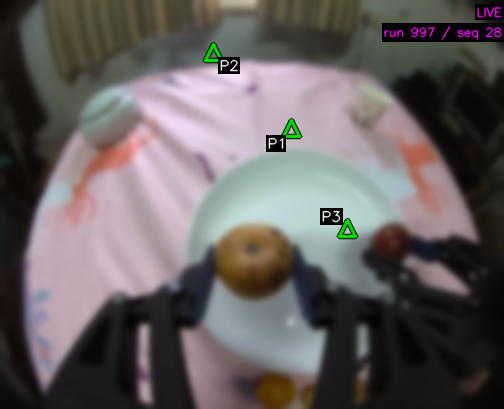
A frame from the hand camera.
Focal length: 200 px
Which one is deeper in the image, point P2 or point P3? point P2
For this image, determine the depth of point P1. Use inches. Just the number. 12.1
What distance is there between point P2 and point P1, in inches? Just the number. 30.6
